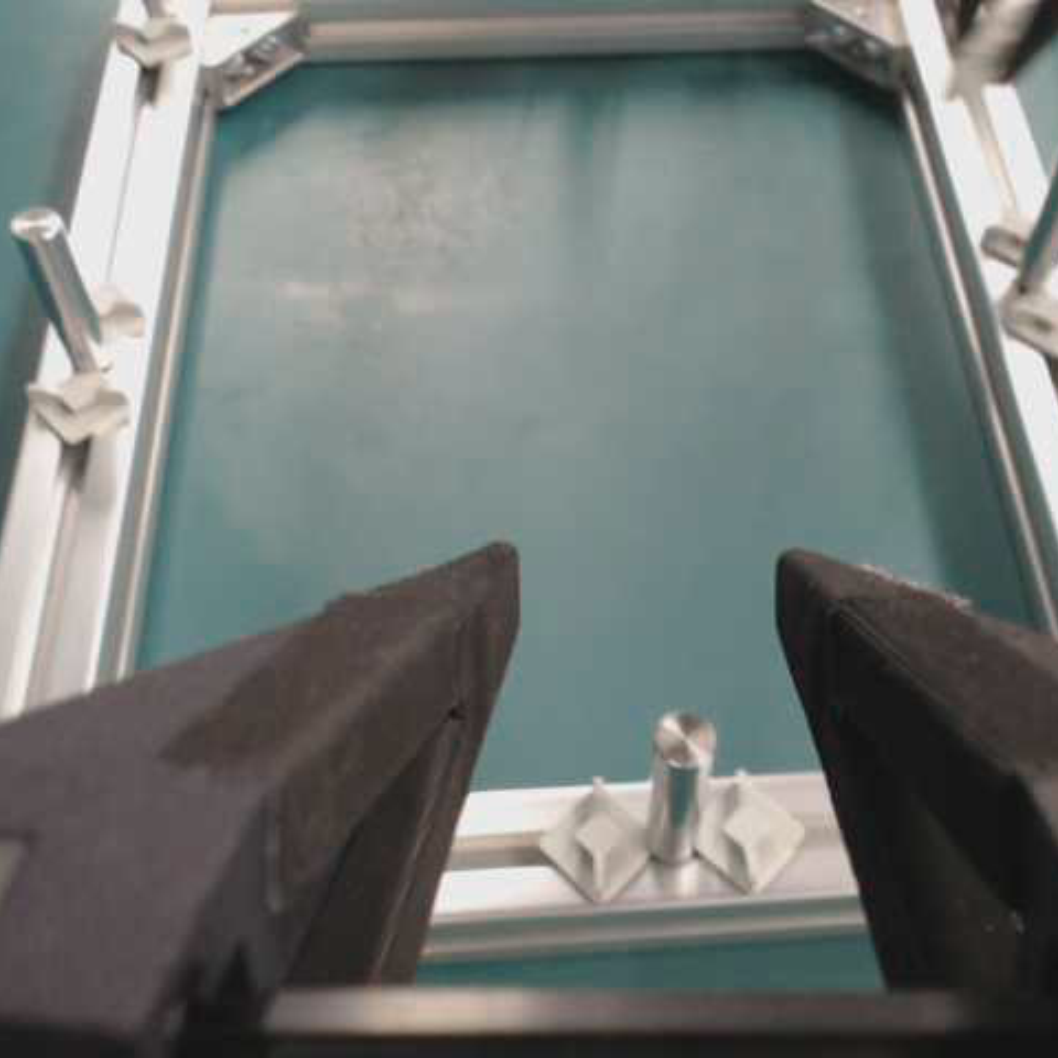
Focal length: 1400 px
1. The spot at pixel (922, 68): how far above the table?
Its height is 2.2 cm.
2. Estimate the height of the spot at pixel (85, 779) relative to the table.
Its height is 27.0 cm.
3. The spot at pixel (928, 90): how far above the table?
It's 2.1 cm up.
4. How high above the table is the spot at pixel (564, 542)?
Its height is 0.0 cm.
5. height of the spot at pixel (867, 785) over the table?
Its height is 22.7 cm.
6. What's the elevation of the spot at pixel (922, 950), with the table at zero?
It's 22.8 cm up.
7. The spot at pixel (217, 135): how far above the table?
Its height is 0.0 cm.
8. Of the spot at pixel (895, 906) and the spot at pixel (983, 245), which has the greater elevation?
The spot at pixel (895, 906) is higher.
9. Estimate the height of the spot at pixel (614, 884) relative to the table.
Its height is 3.0 cm.
